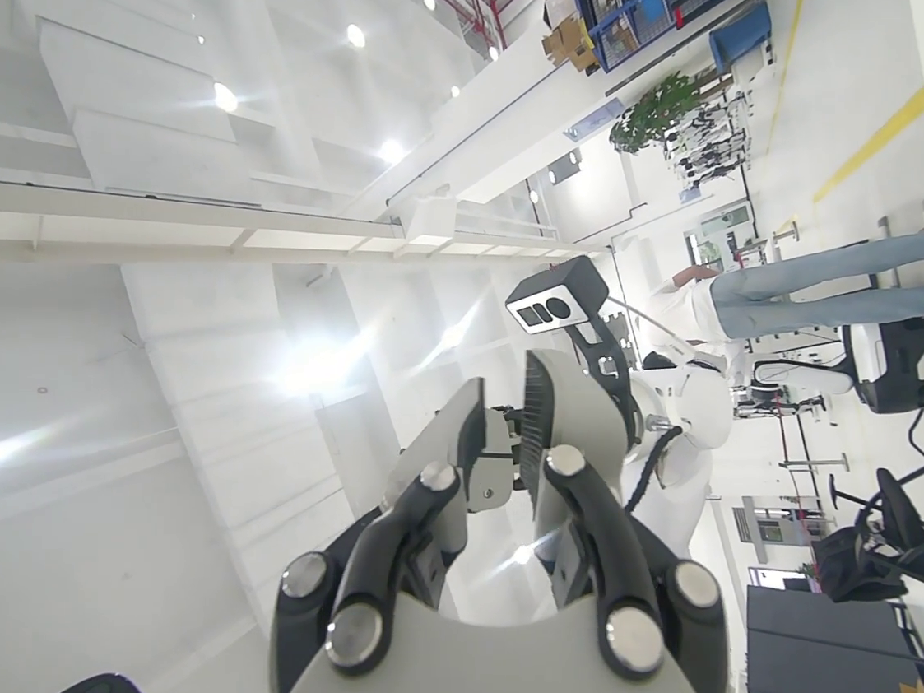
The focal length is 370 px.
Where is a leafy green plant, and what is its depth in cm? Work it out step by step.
Pixel: (643, 124)
Edge pixels: (640, 98), (668, 129)
Span in the image = √((668 - 640)² + (129 - 98)²) = 42 px
Actual span ≈ 53.7 cm
Distance from the camera = focal length · actual span / span in the image = 370 · 53.7 / 42 = 473.1 cm
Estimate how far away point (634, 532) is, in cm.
7.4
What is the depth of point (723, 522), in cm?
674.5
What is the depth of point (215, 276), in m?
4.272
